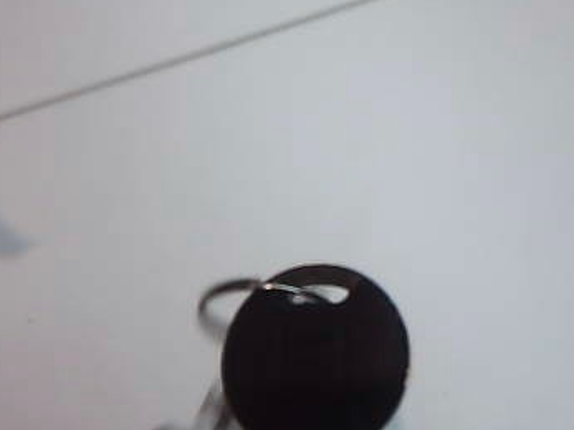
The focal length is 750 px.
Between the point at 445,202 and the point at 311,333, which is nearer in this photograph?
the point at 311,333

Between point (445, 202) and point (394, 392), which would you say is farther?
point (445, 202)

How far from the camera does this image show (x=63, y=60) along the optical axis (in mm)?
313

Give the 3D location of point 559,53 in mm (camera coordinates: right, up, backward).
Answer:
(121, 72, -324)

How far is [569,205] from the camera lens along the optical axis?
0.288m

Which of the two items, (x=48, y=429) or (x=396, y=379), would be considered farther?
(x=48, y=429)

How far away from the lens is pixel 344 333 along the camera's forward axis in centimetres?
10.1

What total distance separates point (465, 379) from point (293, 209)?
8.8 cm

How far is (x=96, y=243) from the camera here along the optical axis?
275 millimetres

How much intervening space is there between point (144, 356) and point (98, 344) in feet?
0.051

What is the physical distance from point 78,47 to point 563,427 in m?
0.235

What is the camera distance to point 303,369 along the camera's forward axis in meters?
0.100

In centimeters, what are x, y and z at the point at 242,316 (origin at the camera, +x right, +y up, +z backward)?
(-0.6, -1.4, -10.5)

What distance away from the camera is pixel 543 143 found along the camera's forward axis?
0.301 meters

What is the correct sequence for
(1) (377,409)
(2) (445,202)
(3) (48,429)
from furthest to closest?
1. (2) (445,202)
2. (3) (48,429)
3. (1) (377,409)

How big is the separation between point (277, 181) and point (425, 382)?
94 millimetres

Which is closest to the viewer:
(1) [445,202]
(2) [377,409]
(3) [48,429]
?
(2) [377,409]

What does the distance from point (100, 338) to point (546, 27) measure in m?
0.231

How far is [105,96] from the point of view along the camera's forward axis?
0.305 meters

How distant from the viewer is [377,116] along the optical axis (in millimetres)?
305

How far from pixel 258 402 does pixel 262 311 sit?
0.040ft

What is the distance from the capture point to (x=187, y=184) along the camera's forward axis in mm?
288

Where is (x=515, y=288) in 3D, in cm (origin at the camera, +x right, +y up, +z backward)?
(8.4, -2.7, -27.0)
